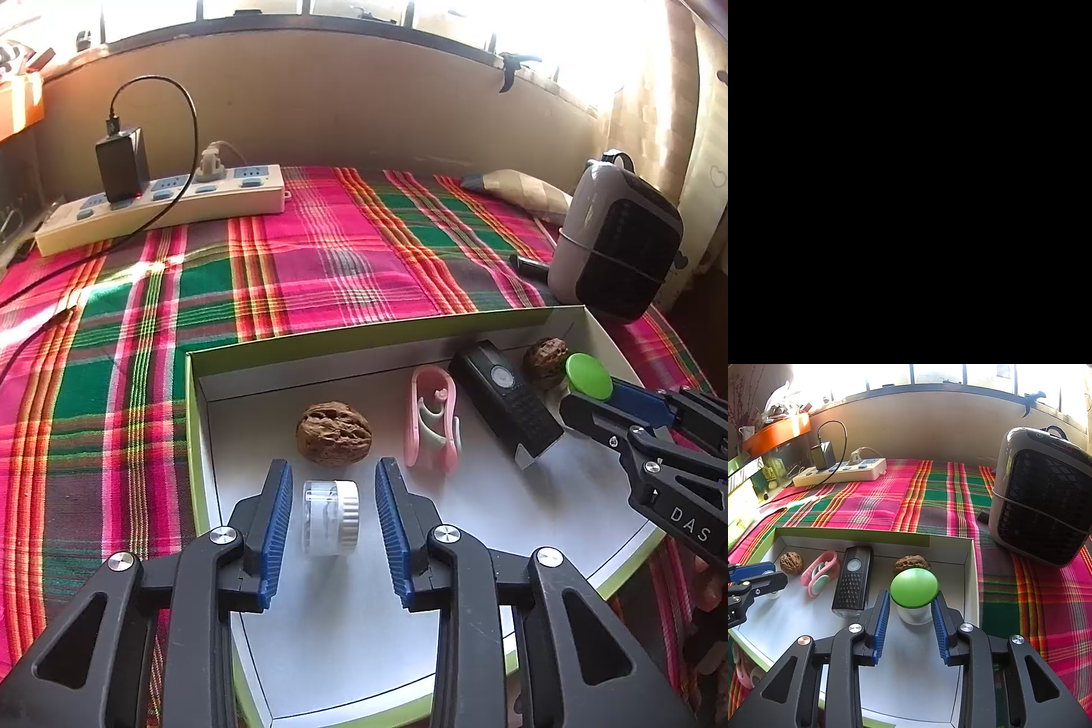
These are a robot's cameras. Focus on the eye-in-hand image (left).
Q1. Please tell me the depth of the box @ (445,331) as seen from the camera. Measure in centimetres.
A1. 16.3 centimetres.

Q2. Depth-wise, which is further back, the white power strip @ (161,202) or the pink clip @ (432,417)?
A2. The white power strip.

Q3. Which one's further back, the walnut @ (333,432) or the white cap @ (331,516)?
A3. The walnut.

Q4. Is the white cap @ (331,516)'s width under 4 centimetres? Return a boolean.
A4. True

